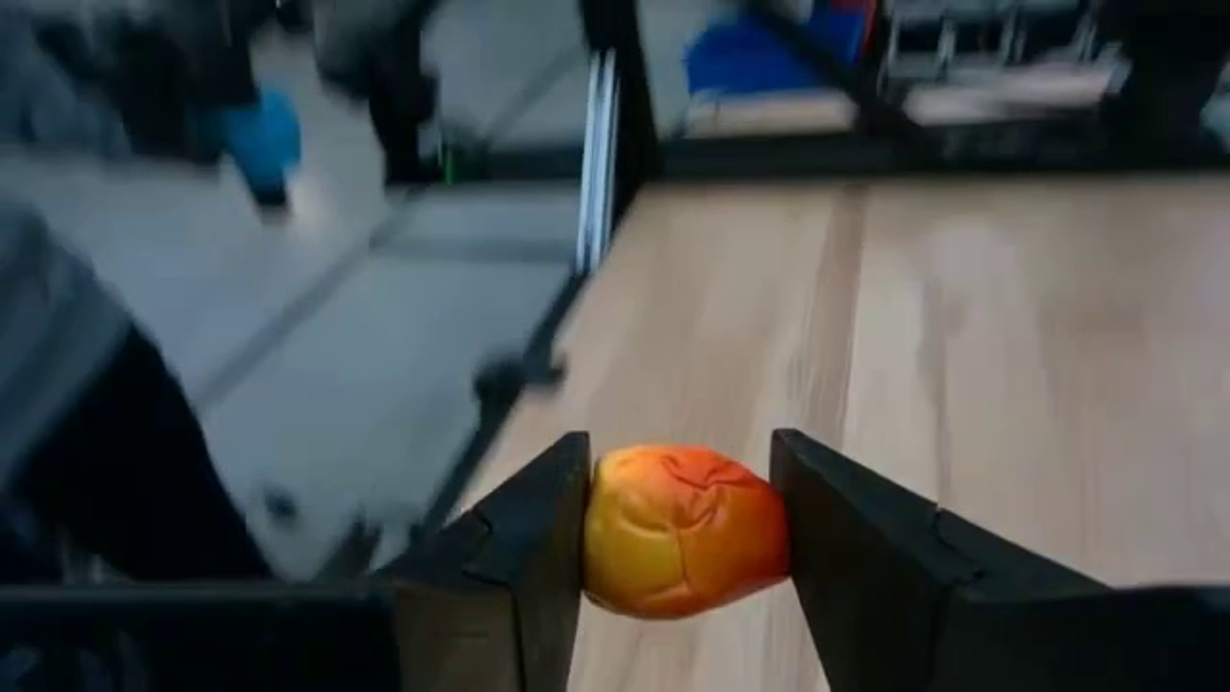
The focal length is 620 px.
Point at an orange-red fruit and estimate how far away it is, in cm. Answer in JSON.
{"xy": [685, 518], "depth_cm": 9.1}
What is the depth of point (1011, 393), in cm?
30.5
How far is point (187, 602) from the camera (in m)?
0.034
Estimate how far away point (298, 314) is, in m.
2.096
